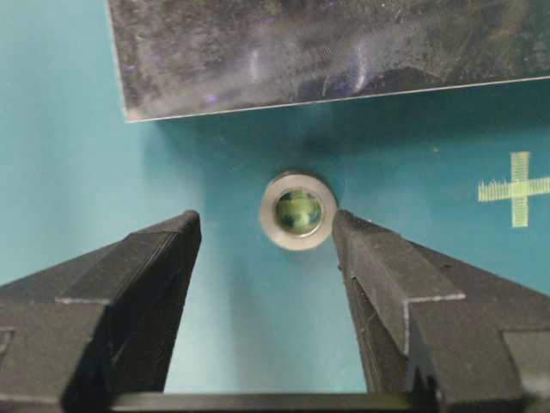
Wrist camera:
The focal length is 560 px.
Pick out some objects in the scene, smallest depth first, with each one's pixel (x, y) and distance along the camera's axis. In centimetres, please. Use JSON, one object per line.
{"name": "gray metal block", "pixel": [176, 58], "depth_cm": 15.1}
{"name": "silver metal ring", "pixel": [286, 182], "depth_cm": 17.3}

